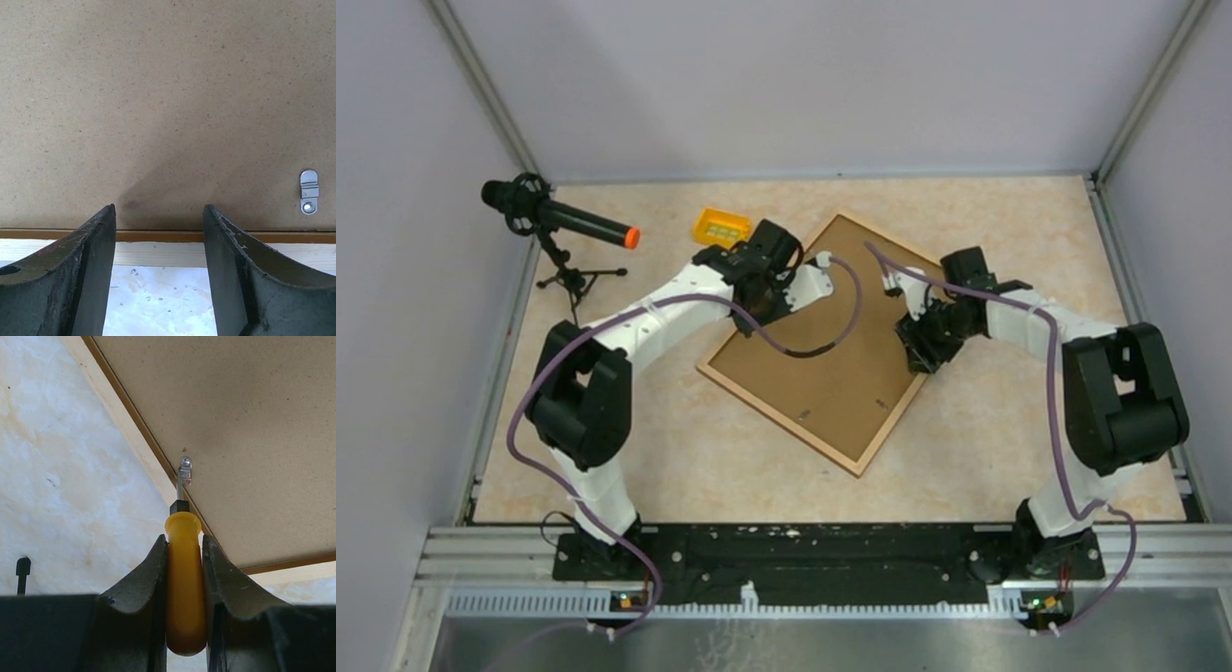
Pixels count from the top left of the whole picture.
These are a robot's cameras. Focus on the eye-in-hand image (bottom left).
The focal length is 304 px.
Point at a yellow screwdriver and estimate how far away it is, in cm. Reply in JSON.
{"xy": [185, 595], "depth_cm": 10.4}
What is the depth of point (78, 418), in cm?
23.5
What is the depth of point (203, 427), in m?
0.195
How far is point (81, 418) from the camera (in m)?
0.234
